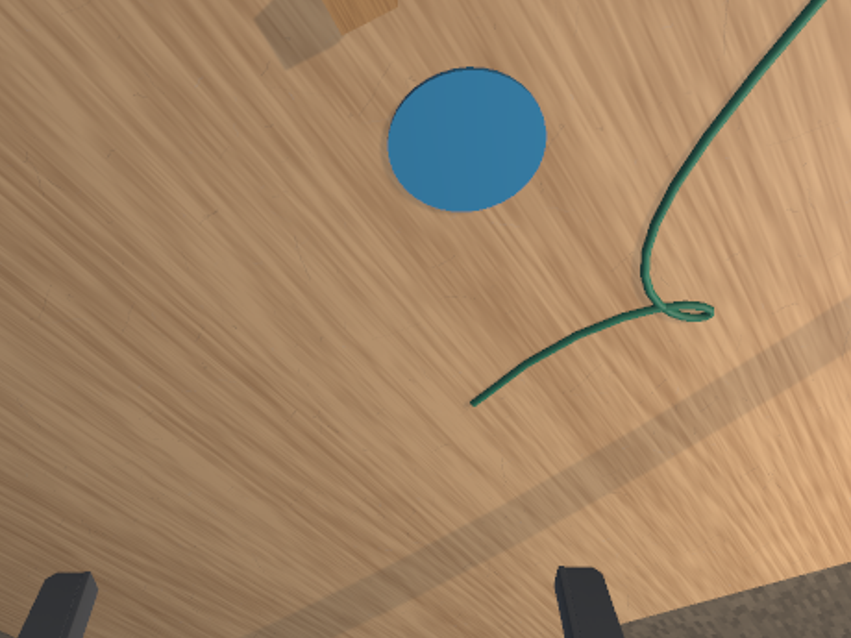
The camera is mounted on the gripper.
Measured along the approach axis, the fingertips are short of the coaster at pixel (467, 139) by 12.8 inches.
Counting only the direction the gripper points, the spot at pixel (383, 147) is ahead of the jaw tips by 13.0 inches.
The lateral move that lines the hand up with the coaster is 2.2 inches to the right.
